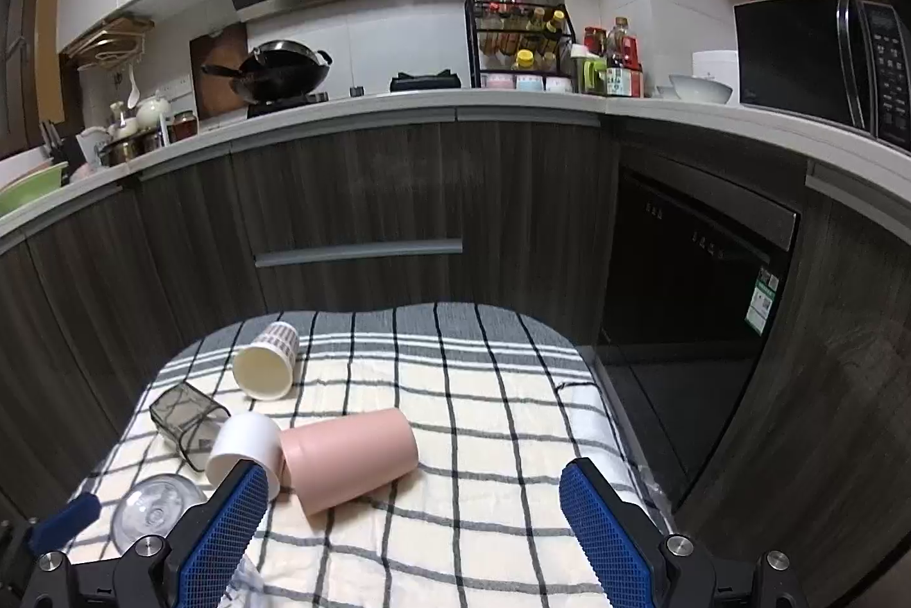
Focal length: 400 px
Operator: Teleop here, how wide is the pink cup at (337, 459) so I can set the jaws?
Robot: Approximately 2.5 in
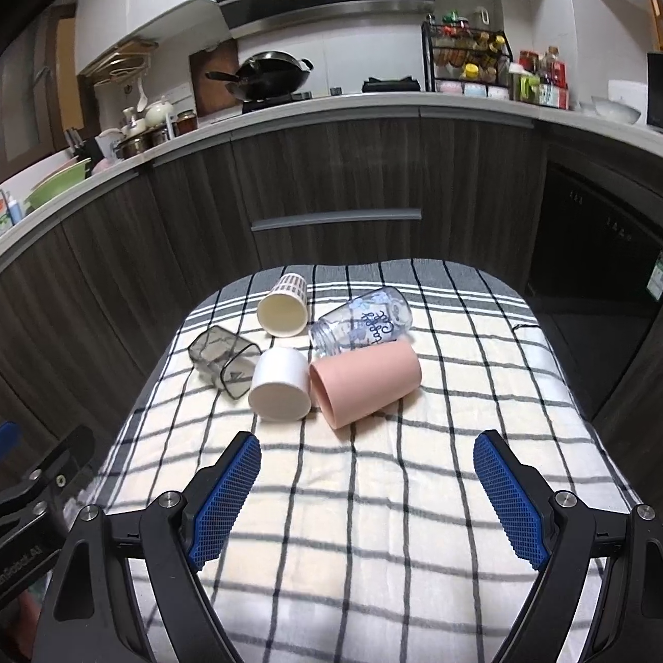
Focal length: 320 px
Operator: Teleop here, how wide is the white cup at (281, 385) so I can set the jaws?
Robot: Approximately 2.4 in
